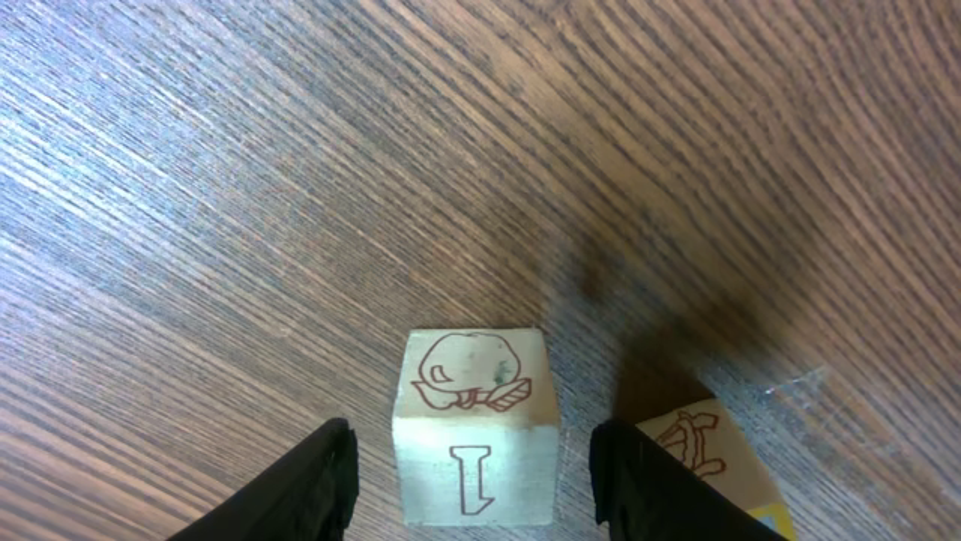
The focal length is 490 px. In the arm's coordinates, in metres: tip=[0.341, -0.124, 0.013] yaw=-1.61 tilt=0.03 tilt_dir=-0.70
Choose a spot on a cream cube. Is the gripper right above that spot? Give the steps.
Cream cube: pixel (475, 406)
Going straight down, the gripper lands at: (478, 444)
Offset right in the picture: about 0.000 m
Offset up in the picture: about 0.011 m
Picture right, in the arm's axes = (cos(yaw), sin(yaw)) = (cos(-1.61), sin(-1.61)) = (-0.039, -0.999)
Picture up, in the arm's axes = (-sin(yaw), cos(yaw)) = (0.999, -0.039)
Move = offset right * picture right + offset up * picture up = 0.000 * (-0.039, -0.999) + 0.011 * (0.999, -0.039) = (0.011, 0.000) m
Target = tip + move = (0.341, -0.124) + (0.011, 0.000) = (0.352, -0.124) m
Distance to move = sqrt(0.011^2 + 0.000^2) = 0.011 m
Lined up (within 0.02 m)? 0.011 < 0.02, so yes
